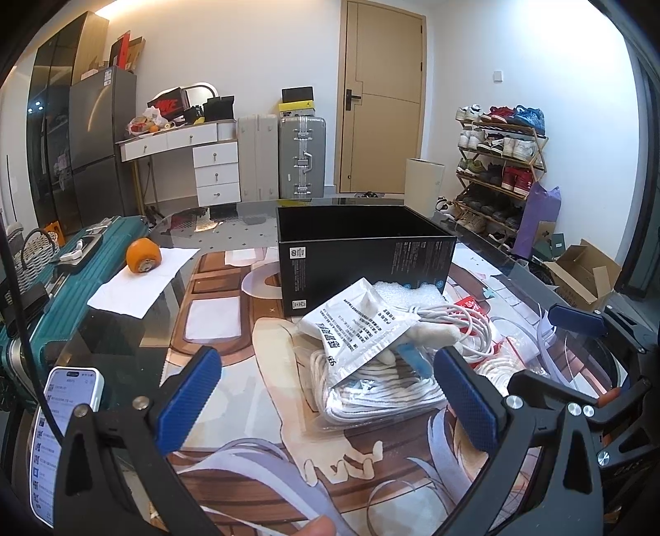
1. Checking: how far is pixel (279, 329) from my camera right now? In meters, please. Number only.
0.22
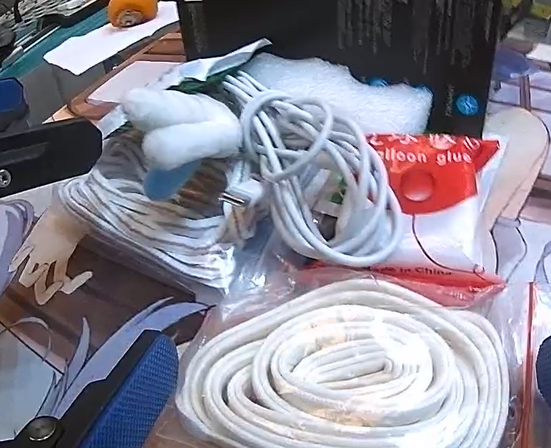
2. Checking: how far is pixel (248, 354) from my camera right now? In meters, please. Number only.
0.12
